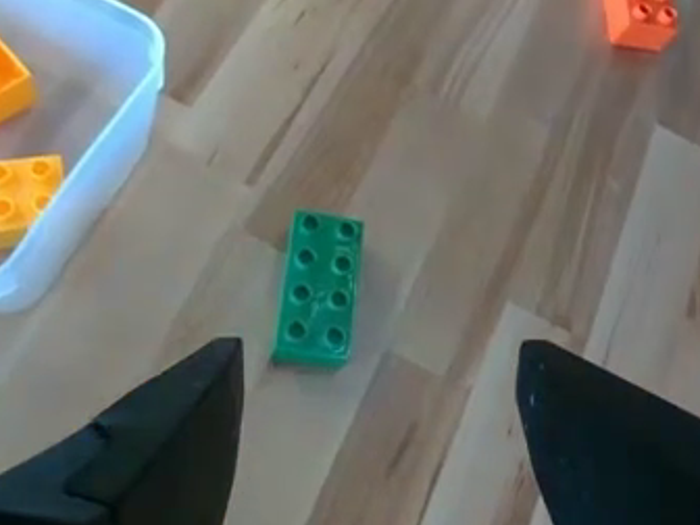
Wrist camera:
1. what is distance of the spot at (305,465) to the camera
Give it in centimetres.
Around 27.8 centimetres
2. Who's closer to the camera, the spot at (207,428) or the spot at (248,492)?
The spot at (207,428)
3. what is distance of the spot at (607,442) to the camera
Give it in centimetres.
Around 8.0 centimetres
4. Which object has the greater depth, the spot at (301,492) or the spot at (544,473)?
The spot at (301,492)
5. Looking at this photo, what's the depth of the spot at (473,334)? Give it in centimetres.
Around 31.3 centimetres
